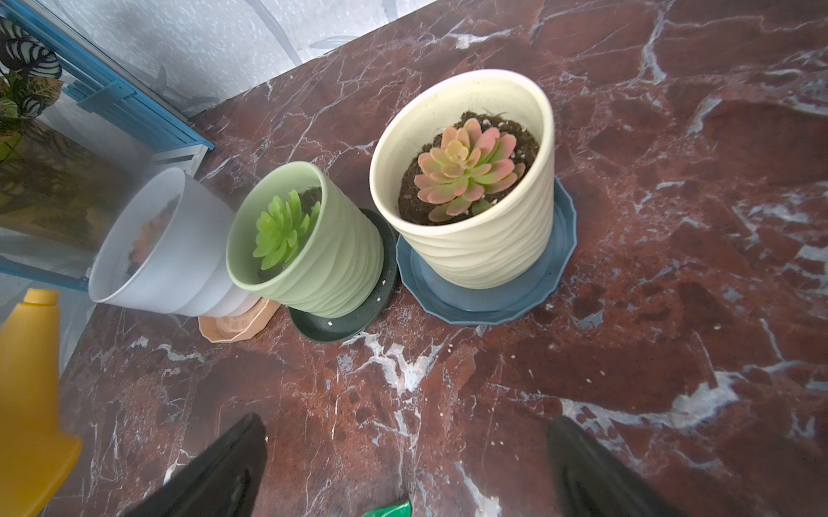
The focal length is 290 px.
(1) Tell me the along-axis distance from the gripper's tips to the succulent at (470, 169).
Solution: Roughly 111 mm.
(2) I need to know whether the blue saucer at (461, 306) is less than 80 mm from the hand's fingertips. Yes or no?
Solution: No
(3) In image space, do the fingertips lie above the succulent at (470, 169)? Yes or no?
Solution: No.
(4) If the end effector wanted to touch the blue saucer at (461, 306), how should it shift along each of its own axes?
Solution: Right by 43 mm, then down by 42 mm, then forward by 125 mm.
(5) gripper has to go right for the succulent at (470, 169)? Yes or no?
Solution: Yes
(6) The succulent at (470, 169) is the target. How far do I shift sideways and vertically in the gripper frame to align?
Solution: Right by 37 mm, then up by 57 mm.
